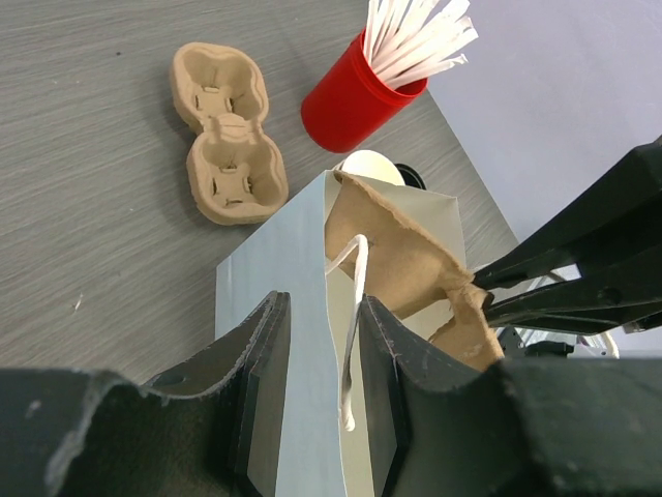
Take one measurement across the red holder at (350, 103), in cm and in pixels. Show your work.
True size ≈ 9.8 cm
Opposite edges: (327, 73), (384, 121)
Size in pixels = √((384 − 327)² + (121 − 73)²) = 75 px
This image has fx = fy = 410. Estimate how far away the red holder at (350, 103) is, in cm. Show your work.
Distance from the camera = focal length × true size / size in pixels = 410 × 9.8 / 75 = 53.6 cm
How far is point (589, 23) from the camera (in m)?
0.59
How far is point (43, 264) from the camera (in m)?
0.39
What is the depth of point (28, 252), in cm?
38.1
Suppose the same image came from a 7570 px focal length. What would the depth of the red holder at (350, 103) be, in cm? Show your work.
Distance from the camera = focal length × true size / size in pixels = 7570 × 9.8 / 75 = 989.1 cm
